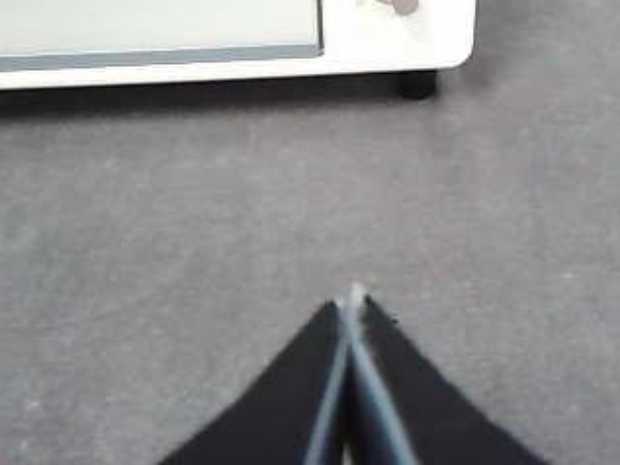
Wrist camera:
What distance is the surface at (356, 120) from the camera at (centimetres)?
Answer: 39.1 cm
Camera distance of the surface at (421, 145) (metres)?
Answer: 0.373 m
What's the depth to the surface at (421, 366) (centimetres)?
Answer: 10.8 cm
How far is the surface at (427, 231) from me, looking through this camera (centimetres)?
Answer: 32.9 cm
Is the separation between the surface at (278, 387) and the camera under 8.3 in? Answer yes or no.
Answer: Yes
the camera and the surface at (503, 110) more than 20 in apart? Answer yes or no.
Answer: No
